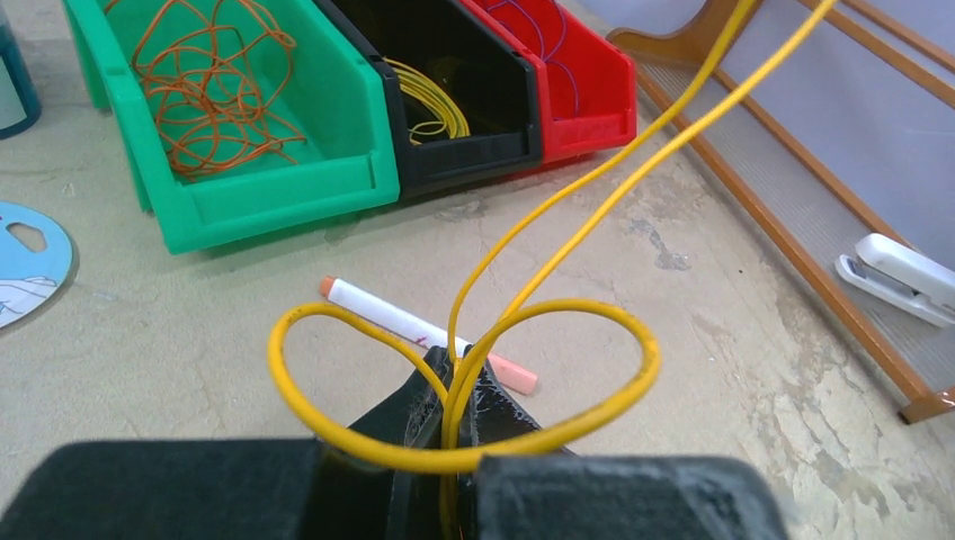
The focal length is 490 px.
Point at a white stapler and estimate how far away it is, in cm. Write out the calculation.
Pixel: (893, 272)
Edges: (889, 303), (915, 252)
Span in pixels = sqrt((915 - 889)**2 + (303 - 252)**2) = 57 px
Physical span ~ 4.4 cm
Distance from the camera = focal length * physical span / span in pixels = 490 * 4.4 / 57 = 37.8 cm
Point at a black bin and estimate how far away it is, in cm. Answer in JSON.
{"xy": [422, 33], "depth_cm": 40.0}
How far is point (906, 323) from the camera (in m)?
0.390
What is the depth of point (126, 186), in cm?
25.9
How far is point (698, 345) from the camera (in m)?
0.323
